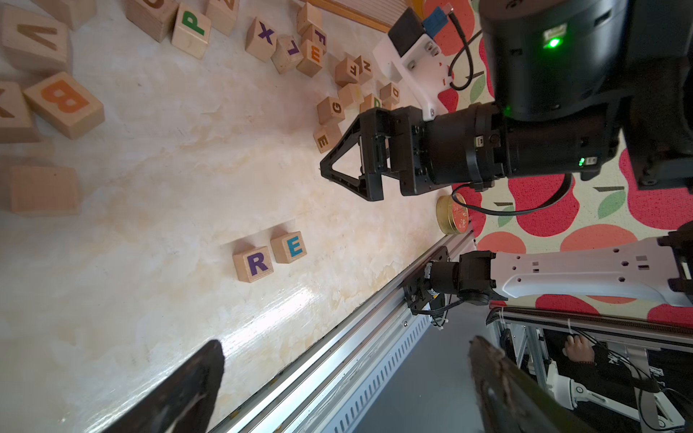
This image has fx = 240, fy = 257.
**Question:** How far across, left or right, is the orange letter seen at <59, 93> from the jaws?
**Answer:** About 20.7 cm left.

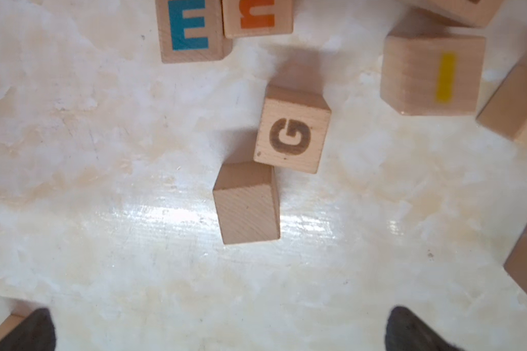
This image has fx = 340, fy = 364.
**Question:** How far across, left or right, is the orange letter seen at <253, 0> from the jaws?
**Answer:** About 1.5 cm right.

